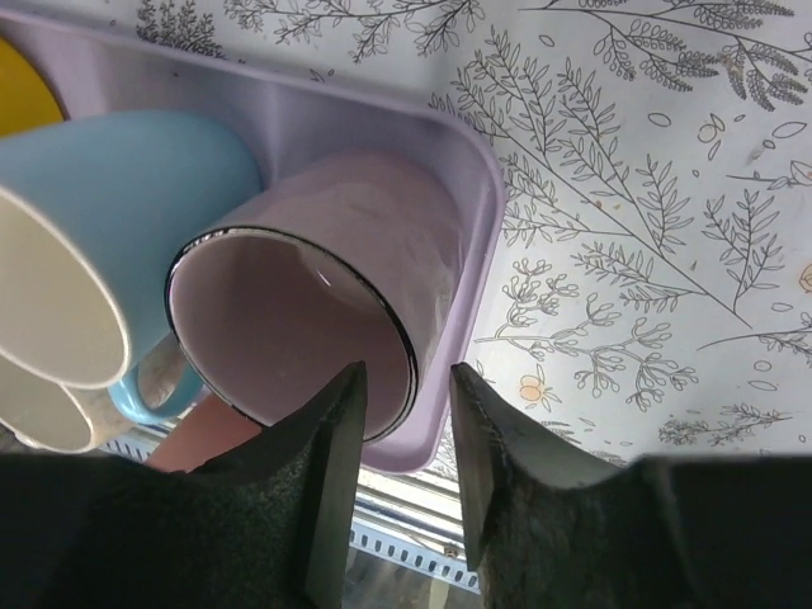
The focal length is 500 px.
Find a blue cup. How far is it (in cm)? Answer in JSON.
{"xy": [108, 193], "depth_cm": 15.1}
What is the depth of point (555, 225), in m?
0.202
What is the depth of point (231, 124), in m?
0.217
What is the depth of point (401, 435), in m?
0.302
